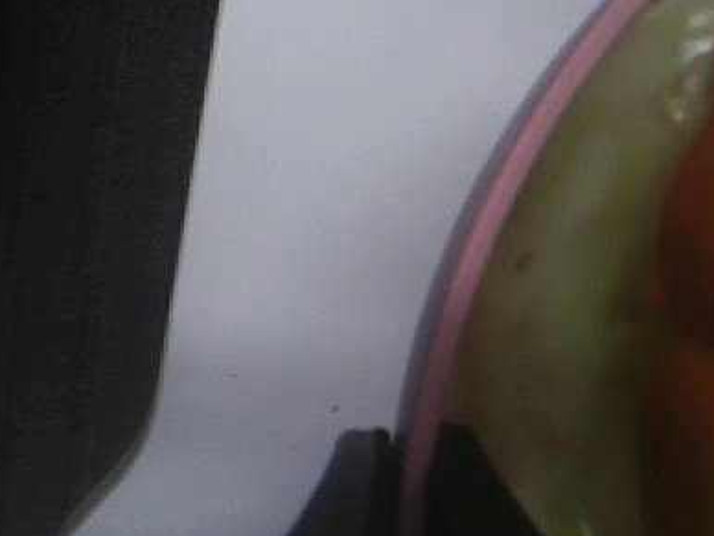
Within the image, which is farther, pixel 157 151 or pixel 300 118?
pixel 157 151

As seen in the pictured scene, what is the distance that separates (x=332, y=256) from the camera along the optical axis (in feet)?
0.889

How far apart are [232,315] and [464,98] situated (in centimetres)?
9.4

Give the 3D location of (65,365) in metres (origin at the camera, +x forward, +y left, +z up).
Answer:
(1.197, 0.370, -0.124)

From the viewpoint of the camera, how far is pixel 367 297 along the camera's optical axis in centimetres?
27.5

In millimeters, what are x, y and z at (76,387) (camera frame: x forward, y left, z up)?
(1202, 358, -153)

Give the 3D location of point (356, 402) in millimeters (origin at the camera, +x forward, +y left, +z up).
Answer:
(280, 0, -41)

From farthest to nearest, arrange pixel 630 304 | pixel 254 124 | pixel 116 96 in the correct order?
pixel 116 96 > pixel 254 124 > pixel 630 304

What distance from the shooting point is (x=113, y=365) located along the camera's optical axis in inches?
47.50

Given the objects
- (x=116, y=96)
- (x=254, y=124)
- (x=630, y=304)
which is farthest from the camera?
(x=116, y=96)

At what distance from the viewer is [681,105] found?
12.1cm

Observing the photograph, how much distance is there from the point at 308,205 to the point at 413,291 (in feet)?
0.137

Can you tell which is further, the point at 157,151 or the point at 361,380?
the point at 157,151

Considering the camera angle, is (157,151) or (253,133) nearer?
(253,133)

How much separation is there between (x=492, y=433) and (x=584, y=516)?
0.67 inches

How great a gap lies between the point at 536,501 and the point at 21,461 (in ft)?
3.891

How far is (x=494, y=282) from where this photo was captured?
12.5 centimetres

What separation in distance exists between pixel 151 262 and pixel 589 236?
1111mm

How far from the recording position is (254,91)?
0.852 ft

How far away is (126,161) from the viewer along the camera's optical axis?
3.851ft

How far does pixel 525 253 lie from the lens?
12.5 cm

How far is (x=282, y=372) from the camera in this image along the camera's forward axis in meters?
0.273

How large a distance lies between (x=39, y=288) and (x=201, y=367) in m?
0.977
